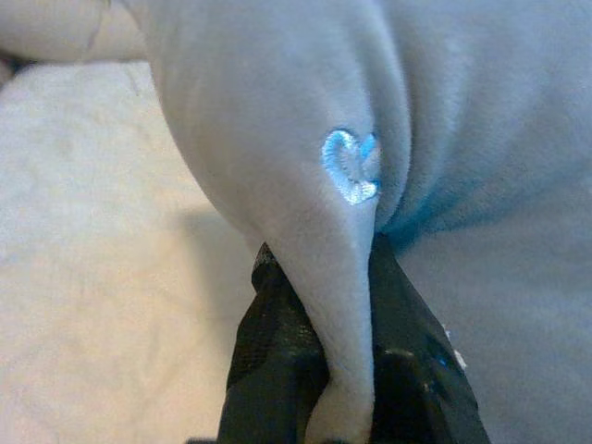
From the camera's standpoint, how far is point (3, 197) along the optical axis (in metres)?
0.430

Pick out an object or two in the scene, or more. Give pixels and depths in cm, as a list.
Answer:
- small blue embroidered heart (349, 167): 6.6 cm

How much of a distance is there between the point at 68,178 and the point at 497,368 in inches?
19.89

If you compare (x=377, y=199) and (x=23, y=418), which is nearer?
(x=377, y=199)

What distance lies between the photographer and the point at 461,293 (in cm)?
9.3

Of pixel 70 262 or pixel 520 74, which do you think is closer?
pixel 520 74

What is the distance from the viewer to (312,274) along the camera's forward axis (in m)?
0.061

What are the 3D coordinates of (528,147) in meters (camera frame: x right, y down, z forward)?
(0.052, -0.017, 0.084)

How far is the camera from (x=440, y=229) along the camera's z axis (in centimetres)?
9.6

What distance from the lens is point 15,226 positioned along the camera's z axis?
1.272 feet

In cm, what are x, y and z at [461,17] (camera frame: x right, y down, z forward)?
(3.4, -4.3, 7.8)

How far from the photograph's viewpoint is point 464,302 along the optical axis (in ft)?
0.303

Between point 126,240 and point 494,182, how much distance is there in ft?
1.152

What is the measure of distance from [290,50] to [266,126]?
0.015 meters

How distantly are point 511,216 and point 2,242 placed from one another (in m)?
0.440

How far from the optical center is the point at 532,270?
0.290ft

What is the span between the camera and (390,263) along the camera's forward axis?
0.221 ft

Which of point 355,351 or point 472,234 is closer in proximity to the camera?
point 355,351
